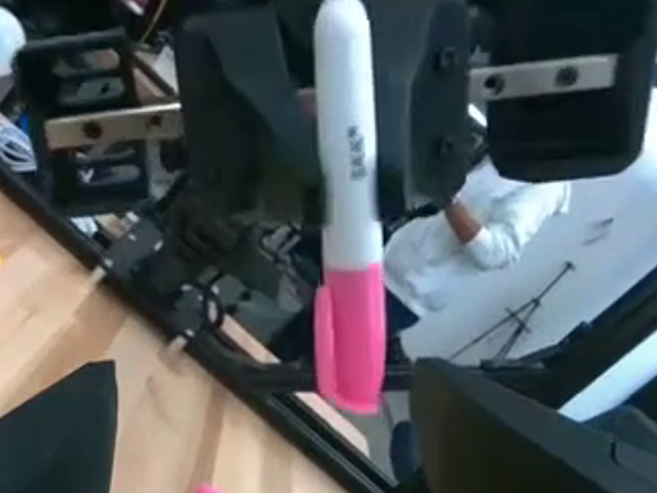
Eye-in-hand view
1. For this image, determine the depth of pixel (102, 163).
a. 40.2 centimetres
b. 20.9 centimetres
b
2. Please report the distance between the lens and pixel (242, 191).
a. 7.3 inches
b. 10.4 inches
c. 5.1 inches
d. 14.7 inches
a
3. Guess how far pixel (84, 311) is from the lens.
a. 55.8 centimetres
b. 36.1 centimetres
a
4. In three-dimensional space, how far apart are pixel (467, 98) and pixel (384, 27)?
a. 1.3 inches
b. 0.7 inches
a
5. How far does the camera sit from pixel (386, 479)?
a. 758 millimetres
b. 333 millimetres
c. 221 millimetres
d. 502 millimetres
a
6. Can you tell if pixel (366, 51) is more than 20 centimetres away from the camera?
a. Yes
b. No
b
